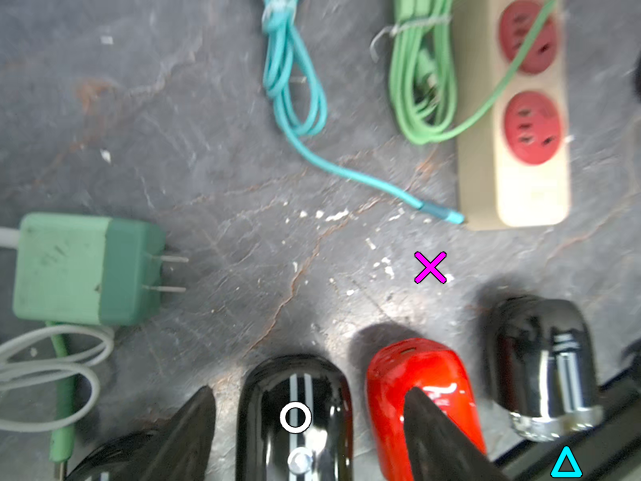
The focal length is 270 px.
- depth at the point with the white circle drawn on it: 0.117 m.
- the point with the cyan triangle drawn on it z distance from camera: 0.185 m.
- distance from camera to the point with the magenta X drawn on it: 0.167 m.
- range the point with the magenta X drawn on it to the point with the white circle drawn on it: 0.108 m.
